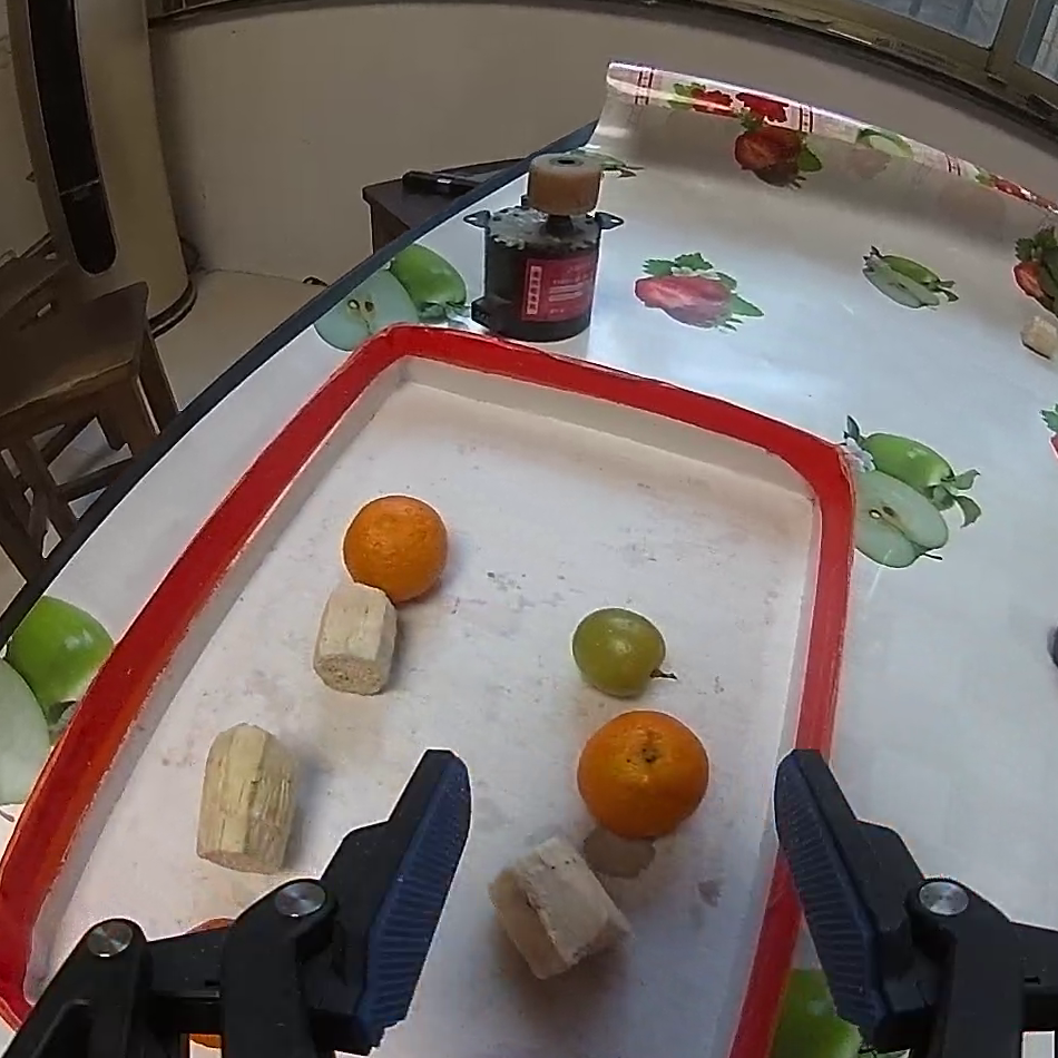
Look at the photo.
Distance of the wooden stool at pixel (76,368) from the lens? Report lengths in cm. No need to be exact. I'd say 70 cm.
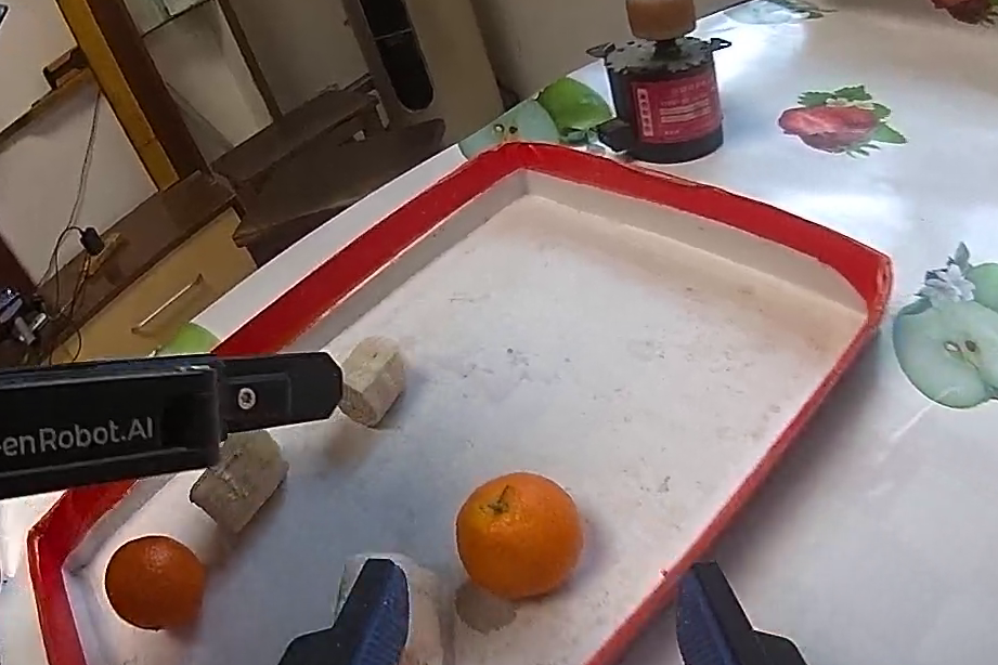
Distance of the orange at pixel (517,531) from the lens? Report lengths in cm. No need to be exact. I'd say 17 cm.
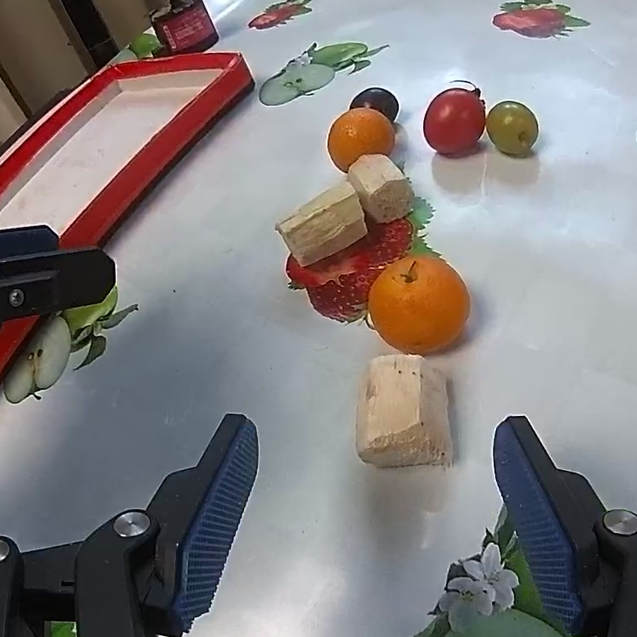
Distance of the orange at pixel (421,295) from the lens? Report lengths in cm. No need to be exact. I'd say 17 cm.
